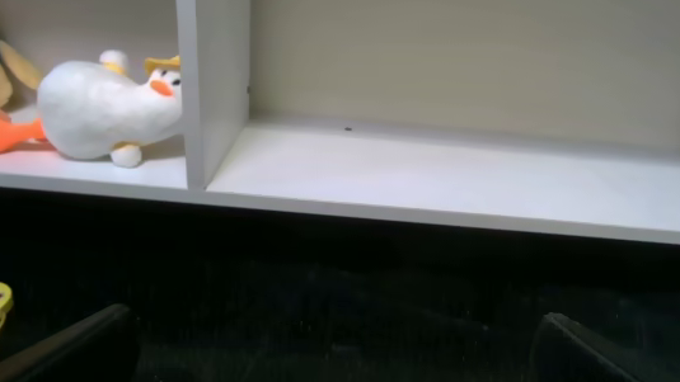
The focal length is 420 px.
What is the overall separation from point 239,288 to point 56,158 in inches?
7.00

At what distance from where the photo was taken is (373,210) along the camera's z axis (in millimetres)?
315

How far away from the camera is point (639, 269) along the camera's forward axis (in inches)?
16.89

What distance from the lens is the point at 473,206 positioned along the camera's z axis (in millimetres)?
327

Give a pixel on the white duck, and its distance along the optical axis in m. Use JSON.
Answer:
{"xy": [103, 107], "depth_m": 0.298}

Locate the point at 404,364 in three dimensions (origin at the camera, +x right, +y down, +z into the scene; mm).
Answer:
(46, 124, 296)

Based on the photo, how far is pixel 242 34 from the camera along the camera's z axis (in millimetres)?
387

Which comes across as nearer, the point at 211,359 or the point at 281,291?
the point at 211,359

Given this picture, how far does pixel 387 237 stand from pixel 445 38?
22.1 cm

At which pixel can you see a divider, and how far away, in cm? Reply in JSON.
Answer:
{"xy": [212, 70], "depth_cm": 29.3}

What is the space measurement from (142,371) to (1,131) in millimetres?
217

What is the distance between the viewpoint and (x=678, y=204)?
1.218ft

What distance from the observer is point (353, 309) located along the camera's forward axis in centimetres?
34.2

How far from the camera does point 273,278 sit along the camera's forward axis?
36.5 centimetres

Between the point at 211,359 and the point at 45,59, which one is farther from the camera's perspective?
the point at 45,59

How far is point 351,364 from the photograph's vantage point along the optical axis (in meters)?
0.291

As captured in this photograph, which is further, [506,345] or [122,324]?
[506,345]

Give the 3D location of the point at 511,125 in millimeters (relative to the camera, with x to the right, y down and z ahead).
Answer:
(201, -78, 489)

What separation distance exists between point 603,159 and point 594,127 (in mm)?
58
